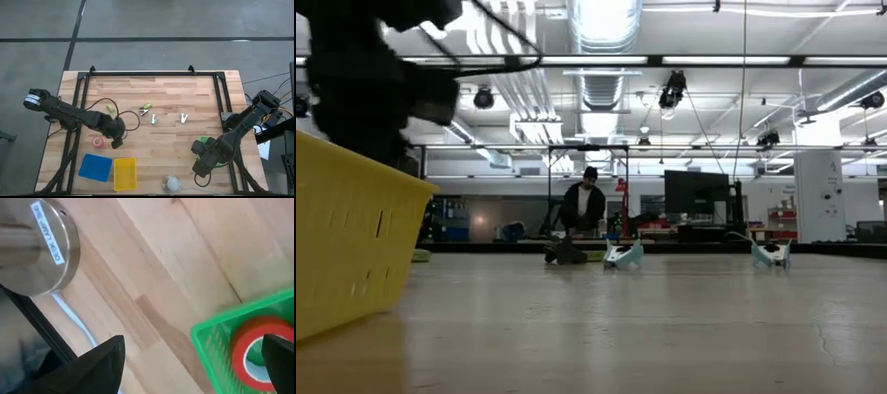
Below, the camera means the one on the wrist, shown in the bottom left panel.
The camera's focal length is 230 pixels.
Measured from the fingertips, the metal post near column 24, row 231 is 7 inches away.
